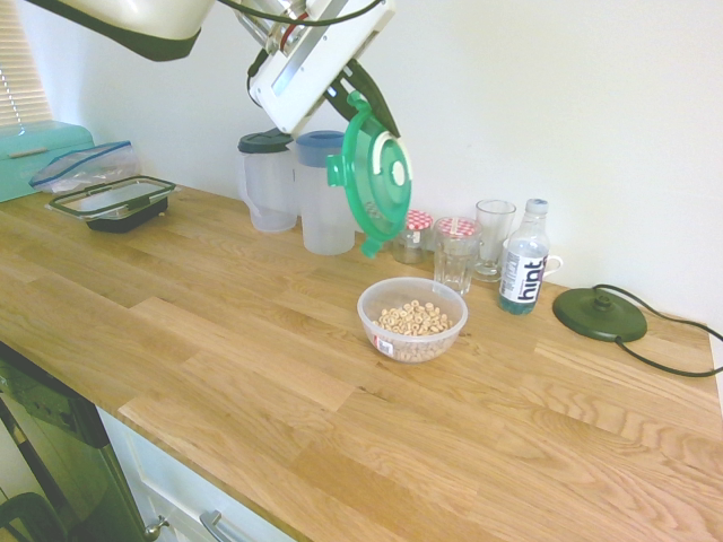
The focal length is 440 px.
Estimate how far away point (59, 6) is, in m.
0.373
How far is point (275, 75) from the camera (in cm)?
54.3
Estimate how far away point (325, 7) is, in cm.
49.4
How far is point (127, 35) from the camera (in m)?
0.442
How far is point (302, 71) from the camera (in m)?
0.529
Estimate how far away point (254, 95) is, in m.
0.578
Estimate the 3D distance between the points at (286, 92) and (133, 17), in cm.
17.4
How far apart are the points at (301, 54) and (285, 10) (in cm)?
5.0
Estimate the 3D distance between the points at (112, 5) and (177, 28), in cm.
6.4
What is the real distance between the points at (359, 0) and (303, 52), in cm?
8.7
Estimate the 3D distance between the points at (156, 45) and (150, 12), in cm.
3.2
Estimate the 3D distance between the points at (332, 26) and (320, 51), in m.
0.030
